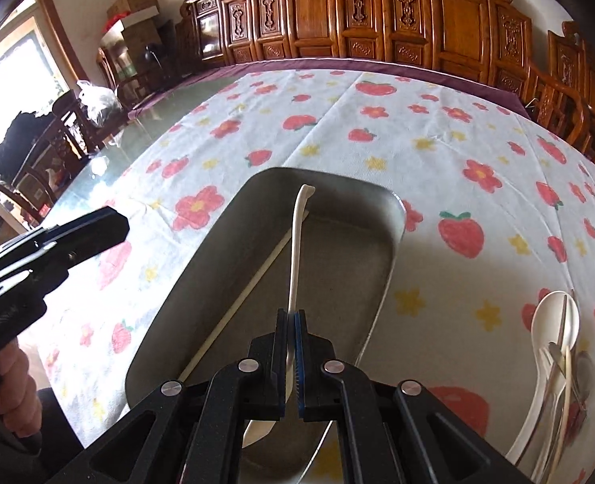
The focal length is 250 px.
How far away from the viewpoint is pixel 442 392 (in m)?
0.124

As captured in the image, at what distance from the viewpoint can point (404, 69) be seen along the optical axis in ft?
2.452

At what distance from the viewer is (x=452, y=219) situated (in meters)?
0.201

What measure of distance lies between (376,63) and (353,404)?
3.819 feet

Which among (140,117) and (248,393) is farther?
(140,117)

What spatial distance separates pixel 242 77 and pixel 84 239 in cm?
66.5

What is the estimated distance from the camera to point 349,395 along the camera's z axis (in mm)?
63

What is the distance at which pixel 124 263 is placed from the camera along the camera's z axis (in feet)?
0.789

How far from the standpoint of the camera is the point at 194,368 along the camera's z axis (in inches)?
6.32

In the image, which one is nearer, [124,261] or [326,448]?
[326,448]

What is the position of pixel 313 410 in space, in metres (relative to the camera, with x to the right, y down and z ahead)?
(0.005, 0.052, 0.063)

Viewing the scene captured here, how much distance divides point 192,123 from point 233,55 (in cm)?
116.7

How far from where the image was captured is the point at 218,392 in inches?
2.43

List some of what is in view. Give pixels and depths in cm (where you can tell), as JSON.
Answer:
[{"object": "white spoon", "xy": [296, 243]}, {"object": "metal tray", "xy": [387, 243], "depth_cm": 19.0}]

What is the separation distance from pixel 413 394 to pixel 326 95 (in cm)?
45.5

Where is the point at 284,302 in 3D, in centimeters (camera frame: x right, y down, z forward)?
(-1.0, 4.5, 18.3)

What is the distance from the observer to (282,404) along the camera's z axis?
6.6 cm

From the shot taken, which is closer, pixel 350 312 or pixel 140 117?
pixel 350 312
